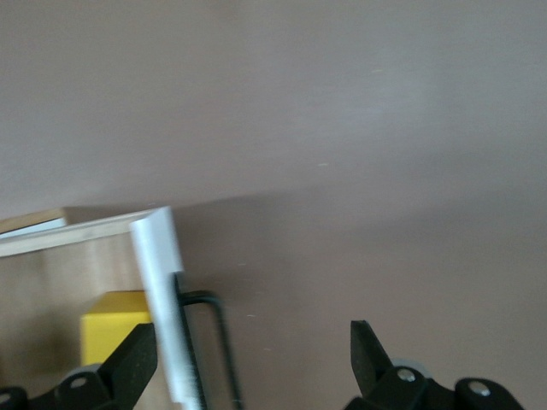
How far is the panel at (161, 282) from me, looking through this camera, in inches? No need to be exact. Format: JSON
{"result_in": 10}
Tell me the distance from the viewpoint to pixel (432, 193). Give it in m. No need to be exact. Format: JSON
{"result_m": 0.43}
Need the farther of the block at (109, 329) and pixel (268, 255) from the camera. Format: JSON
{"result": "pixel (268, 255)"}
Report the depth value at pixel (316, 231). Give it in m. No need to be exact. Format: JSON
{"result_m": 0.43}
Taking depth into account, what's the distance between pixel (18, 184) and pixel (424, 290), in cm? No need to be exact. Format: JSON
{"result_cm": 53}
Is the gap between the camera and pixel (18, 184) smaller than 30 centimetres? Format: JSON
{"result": false}
